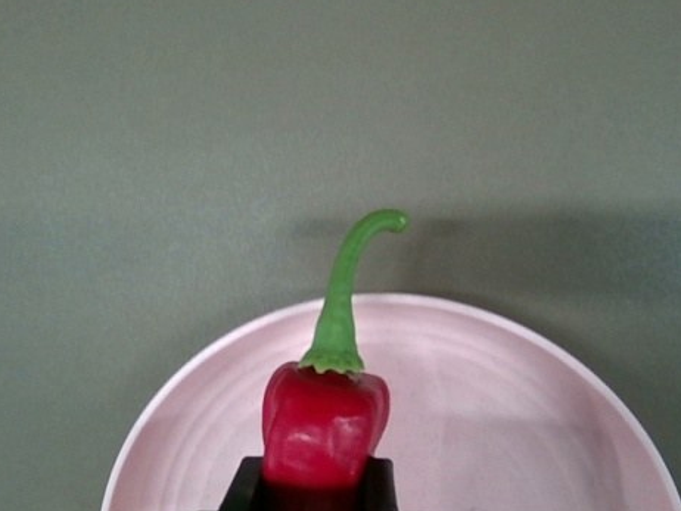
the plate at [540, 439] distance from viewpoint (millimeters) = 189
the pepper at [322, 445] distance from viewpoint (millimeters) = 131
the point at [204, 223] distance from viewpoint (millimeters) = 212
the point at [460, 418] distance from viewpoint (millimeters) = 193
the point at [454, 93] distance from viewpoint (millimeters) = 202
